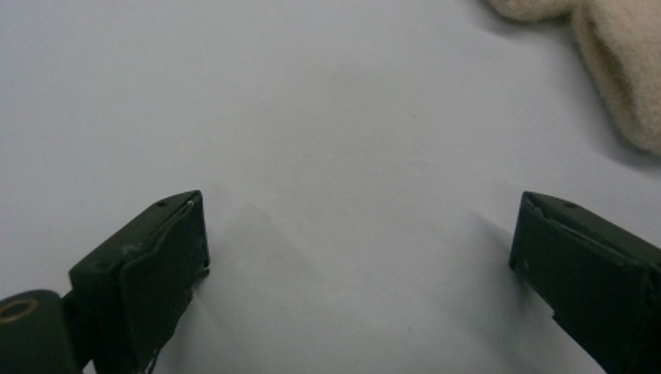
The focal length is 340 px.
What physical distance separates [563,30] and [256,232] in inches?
6.07

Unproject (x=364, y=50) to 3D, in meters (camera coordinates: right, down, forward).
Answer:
(0.014, -0.056, 0.140)

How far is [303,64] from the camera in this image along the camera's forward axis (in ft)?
0.45

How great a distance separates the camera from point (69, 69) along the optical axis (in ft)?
0.44

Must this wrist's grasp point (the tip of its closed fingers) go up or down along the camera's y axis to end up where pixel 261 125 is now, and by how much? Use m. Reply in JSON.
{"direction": "up", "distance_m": 0.029}

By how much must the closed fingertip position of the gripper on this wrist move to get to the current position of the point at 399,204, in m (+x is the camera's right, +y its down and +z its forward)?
(0.013, -0.001, -0.005)

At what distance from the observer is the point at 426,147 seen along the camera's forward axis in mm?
118

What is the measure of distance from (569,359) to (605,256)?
0.146 ft

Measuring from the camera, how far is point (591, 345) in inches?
2.55

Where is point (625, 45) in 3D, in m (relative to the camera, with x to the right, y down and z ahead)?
(0.099, -0.047, 0.112)

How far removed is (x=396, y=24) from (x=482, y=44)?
0.04m

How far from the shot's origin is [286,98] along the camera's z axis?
12.8 cm

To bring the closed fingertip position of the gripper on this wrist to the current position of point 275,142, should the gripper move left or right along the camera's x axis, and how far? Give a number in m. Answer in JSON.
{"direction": "left", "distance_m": 0.028}

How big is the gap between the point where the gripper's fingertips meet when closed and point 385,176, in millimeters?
14

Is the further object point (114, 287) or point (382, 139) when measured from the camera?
point (382, 139)

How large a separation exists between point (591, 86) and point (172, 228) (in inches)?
6.12

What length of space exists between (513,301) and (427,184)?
42 mm

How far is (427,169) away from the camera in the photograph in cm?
11.4

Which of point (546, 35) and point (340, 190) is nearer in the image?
point (340, 190)

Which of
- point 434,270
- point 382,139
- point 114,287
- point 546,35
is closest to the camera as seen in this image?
point 114,287

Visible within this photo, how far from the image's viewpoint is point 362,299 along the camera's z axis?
0.309 ft

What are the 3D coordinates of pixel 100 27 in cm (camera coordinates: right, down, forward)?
(-10.0, -7.0, 14.7)

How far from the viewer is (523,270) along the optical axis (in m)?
0.09

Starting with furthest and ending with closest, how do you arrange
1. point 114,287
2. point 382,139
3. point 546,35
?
point 546,35 > point 382,139 > point 114,287

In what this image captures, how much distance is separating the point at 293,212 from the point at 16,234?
0.279ft

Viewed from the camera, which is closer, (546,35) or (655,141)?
(655,141)

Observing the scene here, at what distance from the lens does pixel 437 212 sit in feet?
0.35
